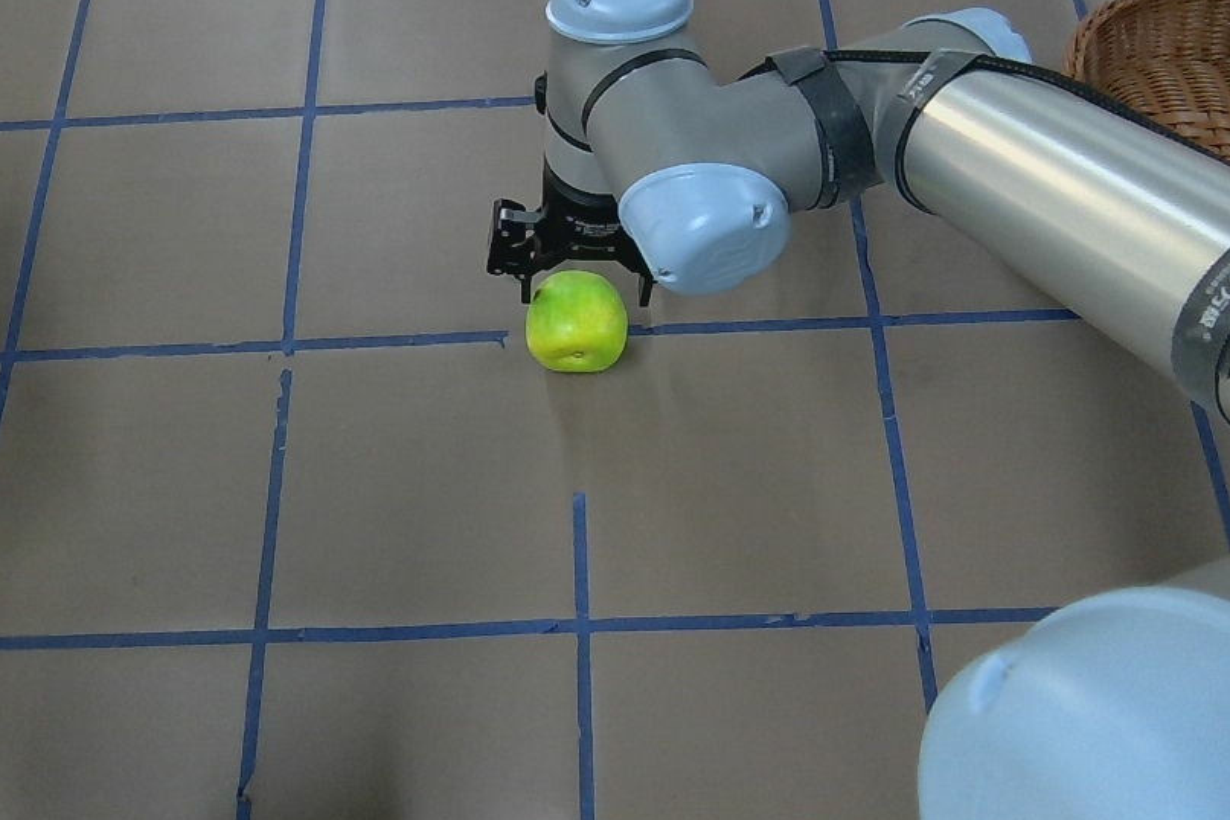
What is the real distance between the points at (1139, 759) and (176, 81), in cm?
100.7
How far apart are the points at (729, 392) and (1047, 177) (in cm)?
44.9
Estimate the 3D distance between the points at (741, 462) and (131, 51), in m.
0.706
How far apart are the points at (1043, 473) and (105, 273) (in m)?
0.796
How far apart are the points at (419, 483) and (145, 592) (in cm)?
22.2
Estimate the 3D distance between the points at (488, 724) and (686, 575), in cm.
18.0
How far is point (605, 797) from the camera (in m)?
0.736
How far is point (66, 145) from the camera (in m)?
0.992
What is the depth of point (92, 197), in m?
0.969
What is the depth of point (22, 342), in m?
0.907
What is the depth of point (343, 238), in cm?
93.8
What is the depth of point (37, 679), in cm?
79.3
